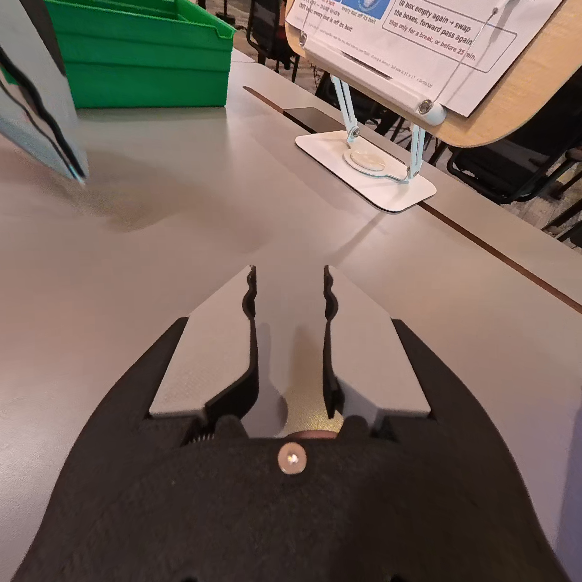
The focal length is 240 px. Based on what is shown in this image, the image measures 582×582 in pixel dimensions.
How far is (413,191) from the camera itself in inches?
15.70

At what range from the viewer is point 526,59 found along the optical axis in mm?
199

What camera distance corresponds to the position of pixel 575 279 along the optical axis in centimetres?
35.3

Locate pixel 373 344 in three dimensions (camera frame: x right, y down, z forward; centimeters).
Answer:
(2.8, 1.8, 8.2)

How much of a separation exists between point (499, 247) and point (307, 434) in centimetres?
39.3

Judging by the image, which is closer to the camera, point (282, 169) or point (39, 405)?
point (39, 405)

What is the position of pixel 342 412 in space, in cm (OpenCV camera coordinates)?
(1.6, 3.6, 7.3)

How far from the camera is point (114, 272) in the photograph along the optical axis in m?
0.201

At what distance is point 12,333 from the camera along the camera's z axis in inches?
6.26

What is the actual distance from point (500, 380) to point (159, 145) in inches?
18.48

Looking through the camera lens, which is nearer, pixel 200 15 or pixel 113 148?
pixel 113 148

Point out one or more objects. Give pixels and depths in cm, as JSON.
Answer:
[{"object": "stacked green bins", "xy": [142, 63], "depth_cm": 33.4}, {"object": "instruction stand", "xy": [365, 167], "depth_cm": 40.0}]

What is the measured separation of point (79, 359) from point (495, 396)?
31.9 centimetres

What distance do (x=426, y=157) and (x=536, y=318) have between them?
284.2cm

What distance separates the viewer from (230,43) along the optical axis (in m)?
0.375

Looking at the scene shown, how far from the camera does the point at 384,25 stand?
0.845ft

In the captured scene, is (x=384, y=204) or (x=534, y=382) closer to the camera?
(x=534, y=382)

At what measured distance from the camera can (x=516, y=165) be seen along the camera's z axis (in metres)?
1.384
